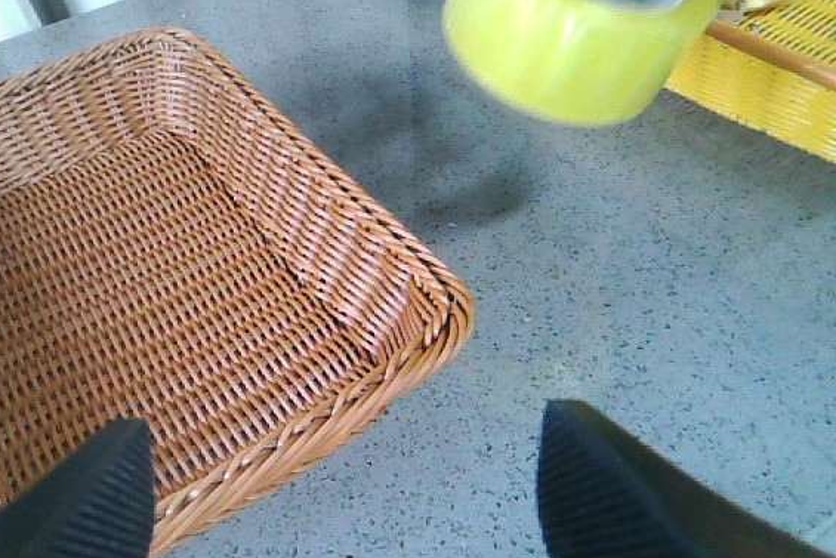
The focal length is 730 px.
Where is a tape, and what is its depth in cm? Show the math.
Location: (579, 30)
Edge pixels: (446, 37), (699, 37)
Size in pixels = 699 - 446 = 253 px
Real size ≈ 8.9 cm
Depth = focal length · real size / size in pixels = 730 · 8.9 / 253 = 25.7 cm
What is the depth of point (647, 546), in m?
0.08
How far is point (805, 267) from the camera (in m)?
0.37
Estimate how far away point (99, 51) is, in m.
0.45
